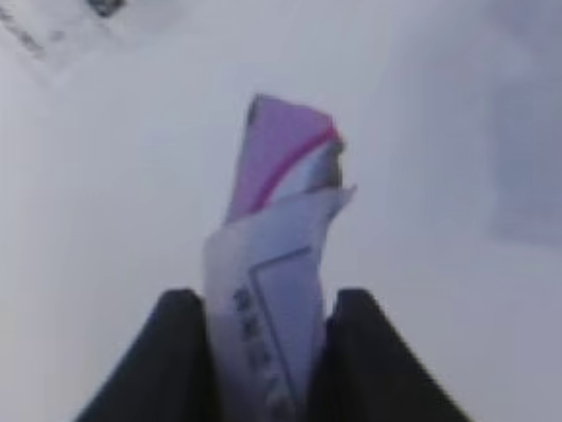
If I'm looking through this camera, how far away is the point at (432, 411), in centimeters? 9.0 cm
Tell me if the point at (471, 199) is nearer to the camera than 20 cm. Yes
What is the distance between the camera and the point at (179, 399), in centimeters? 9.3 cm
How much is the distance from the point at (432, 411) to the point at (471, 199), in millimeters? 80 mm
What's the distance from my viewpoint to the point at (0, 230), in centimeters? 19.0 cm
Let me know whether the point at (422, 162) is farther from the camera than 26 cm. No
